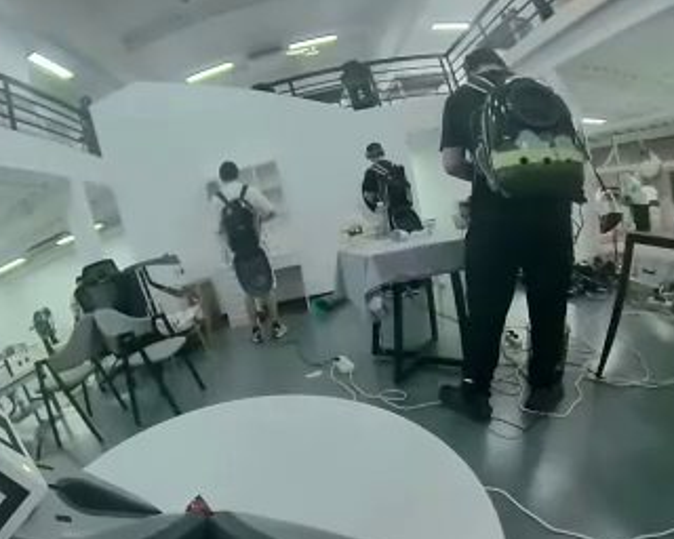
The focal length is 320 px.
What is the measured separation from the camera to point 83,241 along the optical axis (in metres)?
3.182

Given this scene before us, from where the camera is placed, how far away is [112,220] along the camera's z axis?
5749mm

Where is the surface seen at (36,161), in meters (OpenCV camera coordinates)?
(-3.047, -1.453, 2.459)

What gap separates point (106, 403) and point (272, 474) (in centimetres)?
258.8

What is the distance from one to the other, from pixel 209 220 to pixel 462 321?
346.3 centimetres

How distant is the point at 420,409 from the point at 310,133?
12.869 ft

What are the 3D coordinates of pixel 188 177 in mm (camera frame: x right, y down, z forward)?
(-1949, -1370, 4146)

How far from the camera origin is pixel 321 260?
457.6 cm

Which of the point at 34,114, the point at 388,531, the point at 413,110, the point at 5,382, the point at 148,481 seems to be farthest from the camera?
the point at 413,110

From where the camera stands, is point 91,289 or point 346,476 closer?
point 346,476

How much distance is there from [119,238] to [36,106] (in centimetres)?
356.4

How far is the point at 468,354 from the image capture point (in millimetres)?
1595

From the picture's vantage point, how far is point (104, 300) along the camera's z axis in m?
2.219

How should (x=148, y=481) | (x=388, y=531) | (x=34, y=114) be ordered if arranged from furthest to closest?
(x=34, y=114), (x=148, y=481), (x=388, y=531)

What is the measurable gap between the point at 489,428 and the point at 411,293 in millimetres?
2656

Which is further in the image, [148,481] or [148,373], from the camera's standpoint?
[148,373]

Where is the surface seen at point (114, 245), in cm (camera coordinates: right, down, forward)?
(-463.8, -76.5, 578.1)

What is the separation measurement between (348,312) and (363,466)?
3.451 m

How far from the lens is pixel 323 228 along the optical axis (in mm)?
4556

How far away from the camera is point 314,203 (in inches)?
177.49

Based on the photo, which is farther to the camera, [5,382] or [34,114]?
[34,114]

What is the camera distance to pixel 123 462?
33.6 cm

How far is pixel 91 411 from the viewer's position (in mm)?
1841
